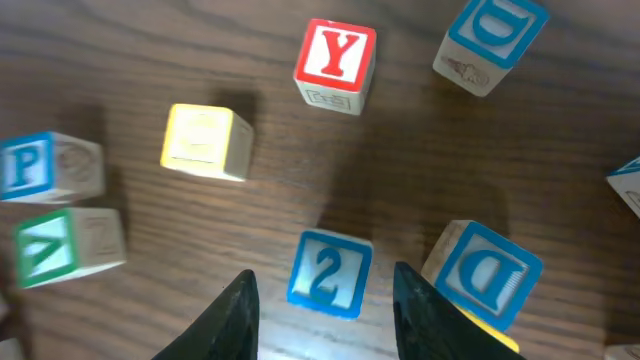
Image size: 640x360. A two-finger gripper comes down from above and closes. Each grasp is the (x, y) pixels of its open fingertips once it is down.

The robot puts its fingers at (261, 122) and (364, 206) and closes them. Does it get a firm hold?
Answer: No

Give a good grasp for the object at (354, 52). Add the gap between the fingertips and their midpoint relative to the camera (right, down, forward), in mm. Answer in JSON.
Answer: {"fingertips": [[289, 67], [391, 89]], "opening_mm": 53, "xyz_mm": [11, -50, 162]}

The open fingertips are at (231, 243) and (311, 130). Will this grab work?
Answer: No

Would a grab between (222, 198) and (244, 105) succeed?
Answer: Yes

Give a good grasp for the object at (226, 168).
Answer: [[176, 200], [252, 92]]

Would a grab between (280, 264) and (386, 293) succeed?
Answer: Yes

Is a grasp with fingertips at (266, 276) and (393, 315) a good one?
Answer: Yes

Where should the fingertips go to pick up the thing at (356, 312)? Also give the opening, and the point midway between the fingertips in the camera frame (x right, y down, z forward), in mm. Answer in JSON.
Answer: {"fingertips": [[280, 251], [391, 280]], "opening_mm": 53, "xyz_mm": [8, 40, 149]}

